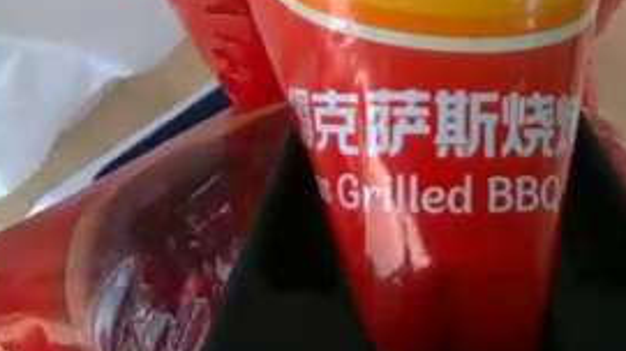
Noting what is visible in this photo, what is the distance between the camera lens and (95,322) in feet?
0.308

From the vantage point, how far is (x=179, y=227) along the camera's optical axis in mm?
97

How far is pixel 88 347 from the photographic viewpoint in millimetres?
94

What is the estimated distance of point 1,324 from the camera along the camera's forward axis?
0.096 meters

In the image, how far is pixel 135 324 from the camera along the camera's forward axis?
3.68 inches

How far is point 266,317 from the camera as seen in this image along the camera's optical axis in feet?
0.249

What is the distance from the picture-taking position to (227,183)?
100mm

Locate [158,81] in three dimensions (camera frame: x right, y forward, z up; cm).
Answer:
(-5.3, 26.5, 3.3)

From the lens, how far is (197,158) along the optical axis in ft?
0.340

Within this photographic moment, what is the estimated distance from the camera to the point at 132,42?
22.0 cm
